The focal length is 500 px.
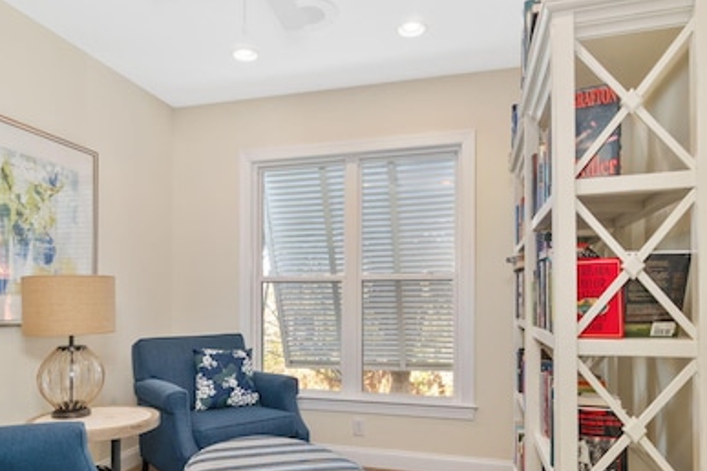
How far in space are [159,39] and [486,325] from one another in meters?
2.60

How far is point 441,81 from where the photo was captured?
3477mm

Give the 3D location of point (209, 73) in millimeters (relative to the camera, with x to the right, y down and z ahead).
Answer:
(-955, -1036, 3370)

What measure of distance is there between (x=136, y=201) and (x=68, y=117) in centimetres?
72

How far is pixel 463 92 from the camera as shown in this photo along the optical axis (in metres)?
3.43

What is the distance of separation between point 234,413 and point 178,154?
2.09 m

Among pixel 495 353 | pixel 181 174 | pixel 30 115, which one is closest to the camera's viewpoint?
pixel 30 115

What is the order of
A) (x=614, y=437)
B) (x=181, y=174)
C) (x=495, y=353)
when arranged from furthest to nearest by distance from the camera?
(x=181, y=174) > (x=495, y=353) > (x=614, y=437)

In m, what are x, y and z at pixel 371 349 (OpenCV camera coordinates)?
(0.12, 0.82, 3.47)

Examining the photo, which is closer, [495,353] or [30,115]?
[30,115]

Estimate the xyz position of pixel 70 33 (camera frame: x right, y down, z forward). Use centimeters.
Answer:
(-158, -110, 283)

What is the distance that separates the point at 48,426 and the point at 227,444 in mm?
730

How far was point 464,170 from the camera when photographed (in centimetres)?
336

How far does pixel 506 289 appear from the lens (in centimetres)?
321

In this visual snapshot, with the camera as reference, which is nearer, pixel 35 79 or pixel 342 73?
pixel 35 79

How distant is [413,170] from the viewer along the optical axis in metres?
3.54

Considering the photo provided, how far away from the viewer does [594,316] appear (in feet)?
4.24

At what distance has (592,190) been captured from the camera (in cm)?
135

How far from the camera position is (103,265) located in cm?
306

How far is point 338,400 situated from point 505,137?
2.05m

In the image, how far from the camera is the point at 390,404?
3310mm

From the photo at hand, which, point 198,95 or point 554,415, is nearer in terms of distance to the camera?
point 554,415

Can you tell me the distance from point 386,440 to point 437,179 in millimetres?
1806
